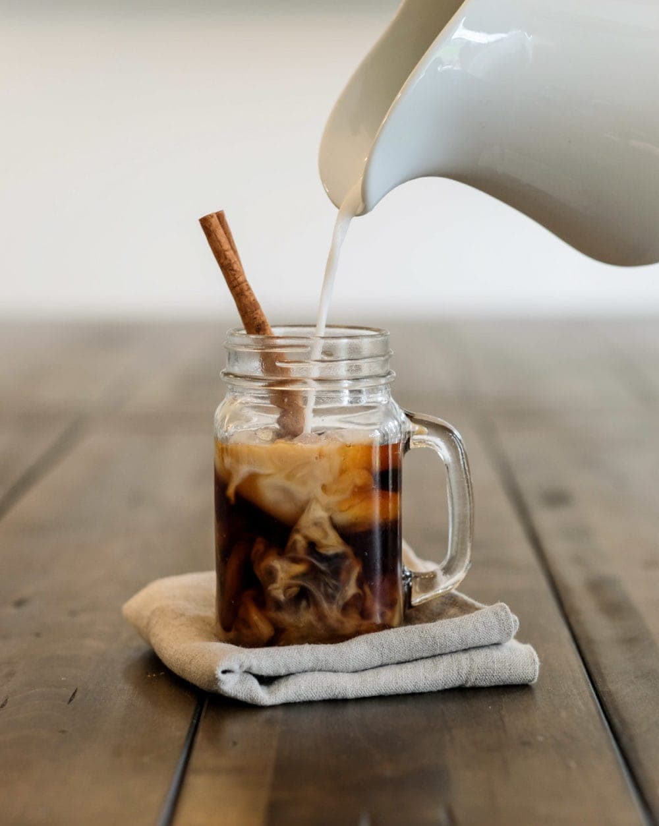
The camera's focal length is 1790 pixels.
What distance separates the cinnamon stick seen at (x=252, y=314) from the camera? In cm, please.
About 75.6cm
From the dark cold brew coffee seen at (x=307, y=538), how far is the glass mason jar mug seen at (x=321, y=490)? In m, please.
About 0.020m
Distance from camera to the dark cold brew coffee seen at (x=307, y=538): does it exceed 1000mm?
Nope
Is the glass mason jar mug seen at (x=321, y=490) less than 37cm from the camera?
Nope
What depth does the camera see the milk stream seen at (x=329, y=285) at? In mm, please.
About 751mm
